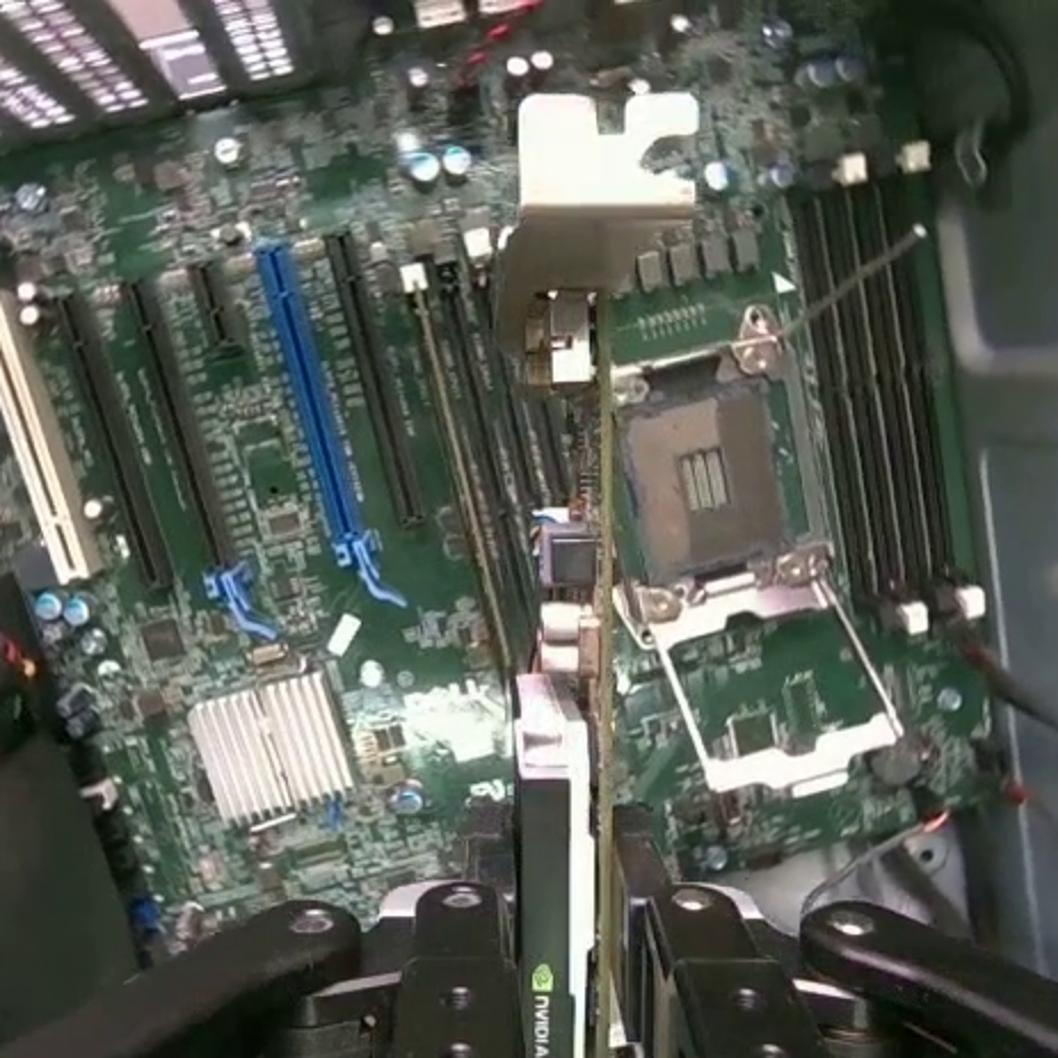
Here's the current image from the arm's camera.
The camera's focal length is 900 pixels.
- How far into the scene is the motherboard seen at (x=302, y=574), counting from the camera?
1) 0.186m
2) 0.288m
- 2)
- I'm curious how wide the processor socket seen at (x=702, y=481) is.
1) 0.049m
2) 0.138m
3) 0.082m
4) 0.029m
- 1)
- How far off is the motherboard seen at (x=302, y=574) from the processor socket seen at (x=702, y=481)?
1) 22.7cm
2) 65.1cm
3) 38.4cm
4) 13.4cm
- 4)
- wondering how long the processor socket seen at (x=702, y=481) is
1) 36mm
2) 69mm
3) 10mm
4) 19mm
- 2)
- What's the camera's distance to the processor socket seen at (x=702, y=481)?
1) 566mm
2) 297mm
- 2)
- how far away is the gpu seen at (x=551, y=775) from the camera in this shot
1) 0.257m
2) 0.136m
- 2)
